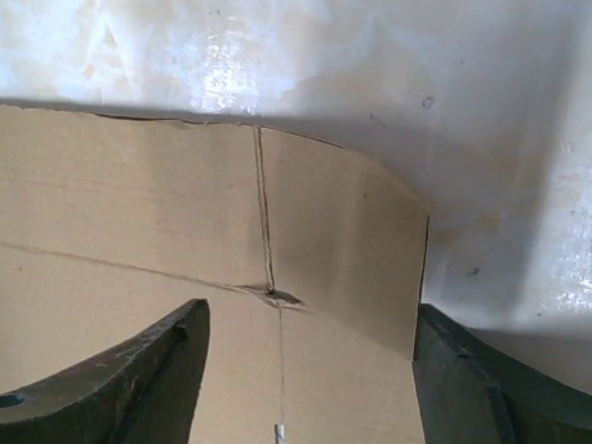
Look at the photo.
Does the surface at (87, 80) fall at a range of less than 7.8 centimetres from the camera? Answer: nope
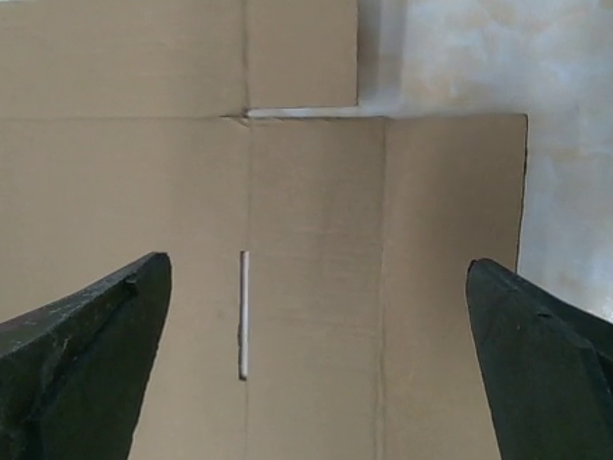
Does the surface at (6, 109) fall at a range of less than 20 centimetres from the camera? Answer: nope
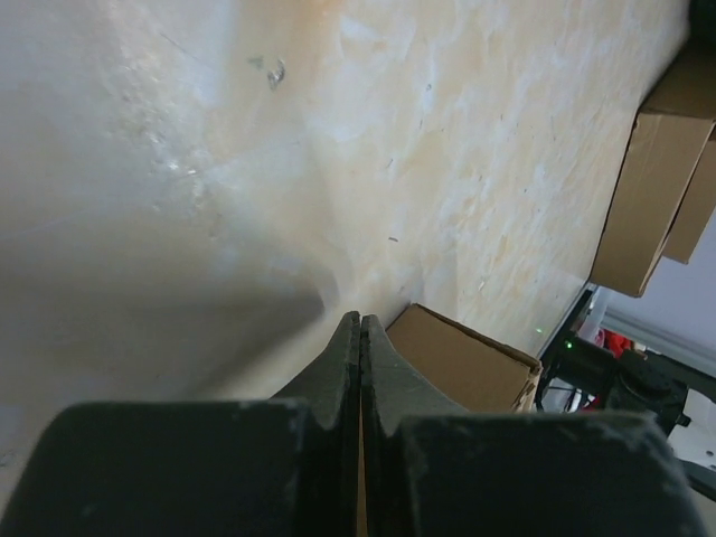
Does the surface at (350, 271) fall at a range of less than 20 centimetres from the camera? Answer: yep
